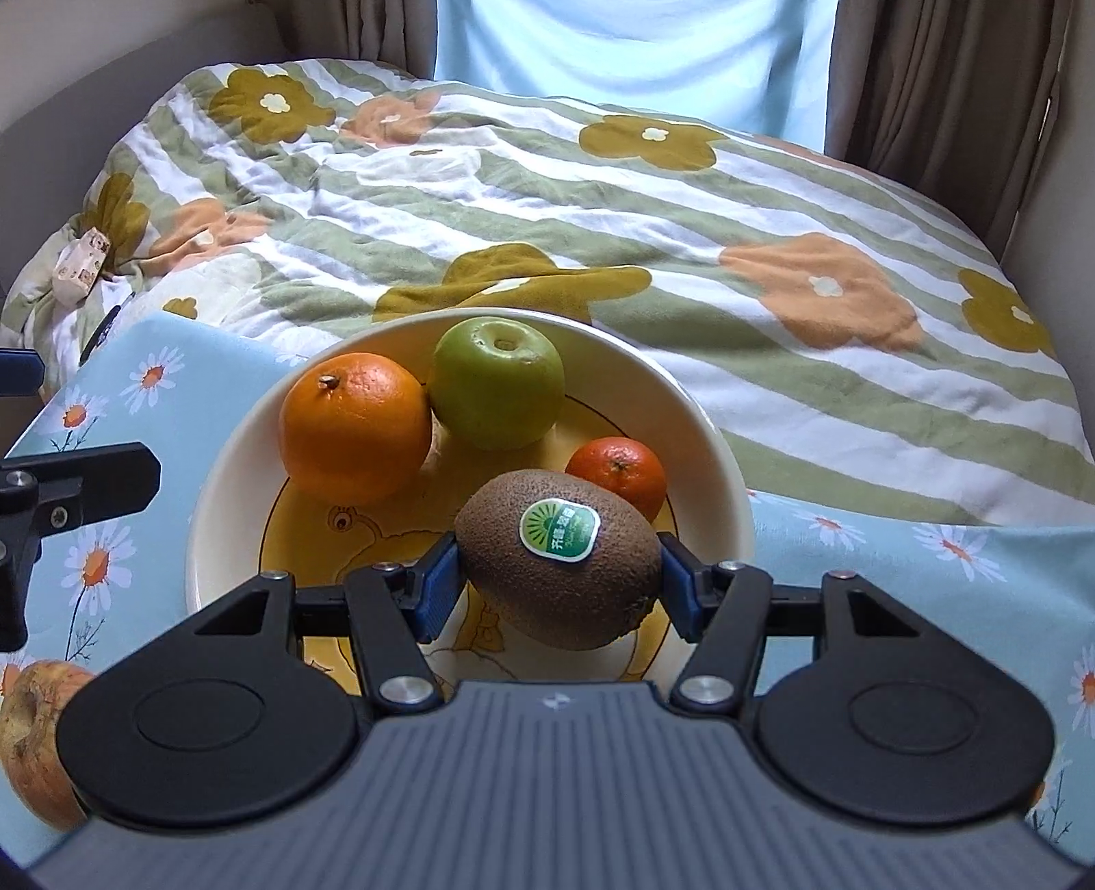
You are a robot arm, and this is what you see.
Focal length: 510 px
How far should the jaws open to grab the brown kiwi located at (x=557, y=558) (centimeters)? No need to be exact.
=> My estimate is 5 centimeters.
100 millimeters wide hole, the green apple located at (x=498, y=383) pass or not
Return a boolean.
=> True
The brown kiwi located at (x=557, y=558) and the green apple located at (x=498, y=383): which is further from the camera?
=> the green apple
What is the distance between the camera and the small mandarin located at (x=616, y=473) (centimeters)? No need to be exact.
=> Roughly 17 centimeters.
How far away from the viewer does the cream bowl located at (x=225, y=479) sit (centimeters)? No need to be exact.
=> Roughly 17 centimeters.
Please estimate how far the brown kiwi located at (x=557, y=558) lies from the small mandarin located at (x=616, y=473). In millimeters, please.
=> About 61 millimeters apart.
